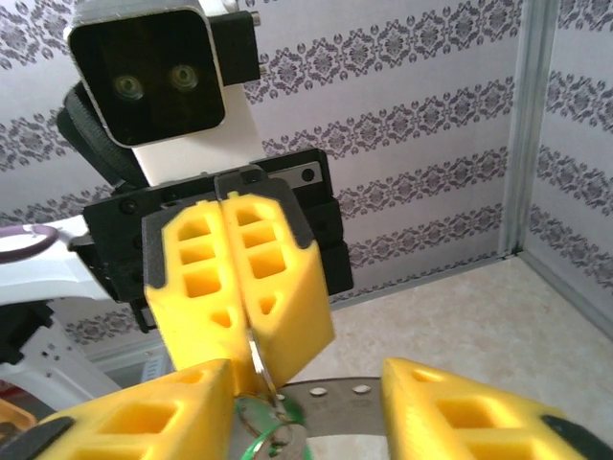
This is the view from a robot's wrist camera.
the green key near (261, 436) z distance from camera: 92 millimetres
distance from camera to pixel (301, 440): 101 millimetres
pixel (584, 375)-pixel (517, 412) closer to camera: pixel (517, 412)
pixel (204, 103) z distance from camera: 134 millimetres
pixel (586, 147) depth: 617 millimetres
